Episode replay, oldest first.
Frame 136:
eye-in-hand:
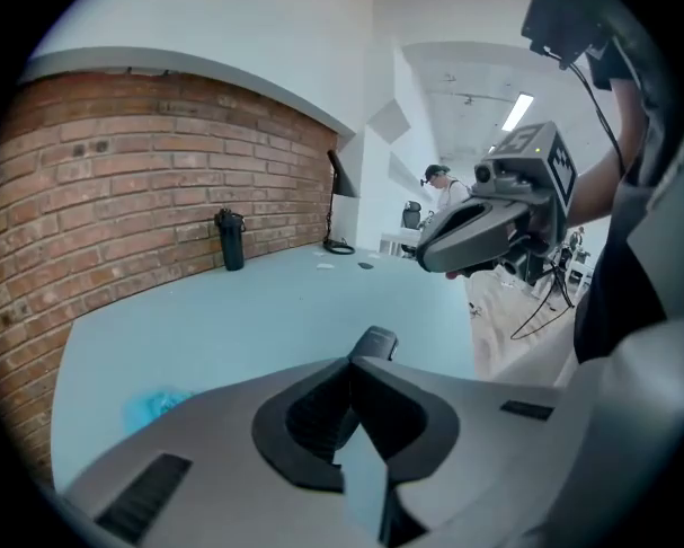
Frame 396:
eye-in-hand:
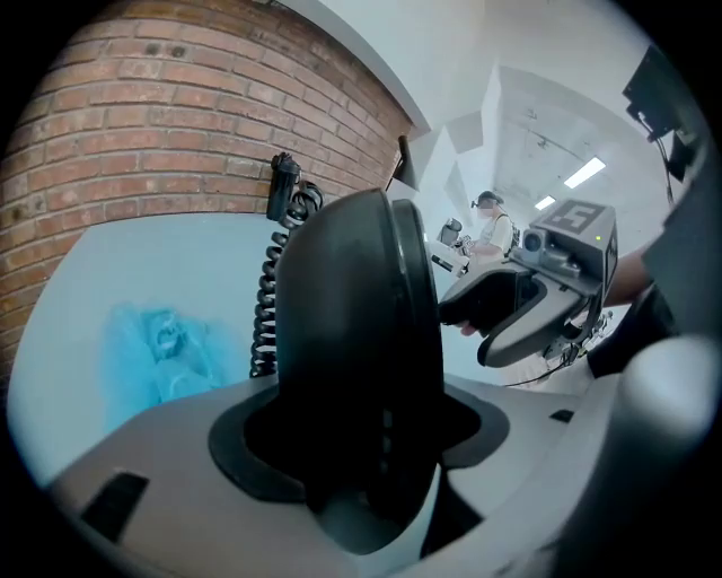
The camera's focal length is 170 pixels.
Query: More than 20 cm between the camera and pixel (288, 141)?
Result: yes
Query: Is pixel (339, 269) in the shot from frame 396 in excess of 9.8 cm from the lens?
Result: no
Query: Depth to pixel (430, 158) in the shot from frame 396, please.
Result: 74.0 cm
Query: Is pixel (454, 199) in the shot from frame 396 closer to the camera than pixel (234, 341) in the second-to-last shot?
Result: no
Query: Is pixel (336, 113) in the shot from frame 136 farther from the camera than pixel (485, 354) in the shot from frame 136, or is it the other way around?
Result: pixel (485, 354) in the shot from frame 136
